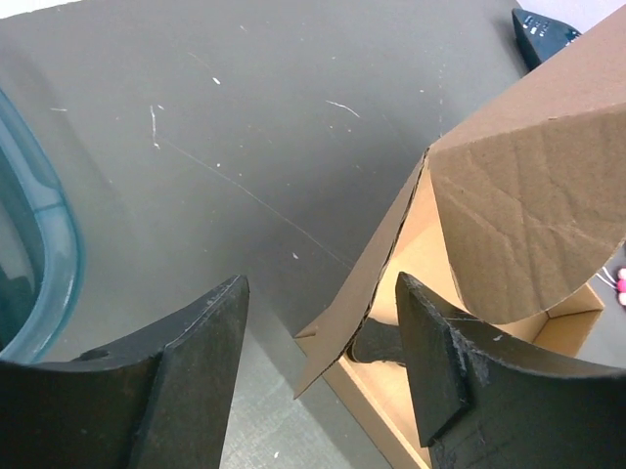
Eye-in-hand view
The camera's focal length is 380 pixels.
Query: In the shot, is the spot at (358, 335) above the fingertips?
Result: no
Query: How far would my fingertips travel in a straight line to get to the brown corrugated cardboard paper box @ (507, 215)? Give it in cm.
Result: ~7.4 centimeters
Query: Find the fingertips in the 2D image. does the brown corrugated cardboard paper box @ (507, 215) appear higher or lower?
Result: higher
